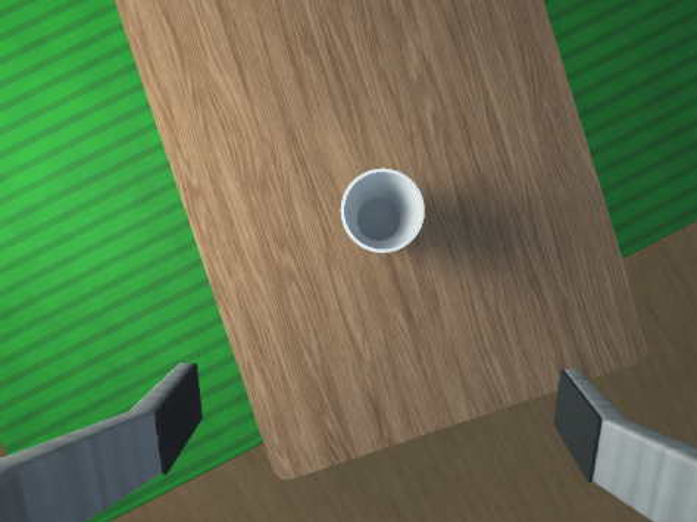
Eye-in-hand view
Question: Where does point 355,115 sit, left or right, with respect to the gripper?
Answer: left

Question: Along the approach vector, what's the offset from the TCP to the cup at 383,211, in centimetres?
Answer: 39.2

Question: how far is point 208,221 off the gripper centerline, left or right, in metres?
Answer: 0.190 to the left

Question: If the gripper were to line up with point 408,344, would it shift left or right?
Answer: right

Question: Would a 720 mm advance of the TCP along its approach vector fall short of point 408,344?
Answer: no

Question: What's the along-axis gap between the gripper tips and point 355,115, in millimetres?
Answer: 421

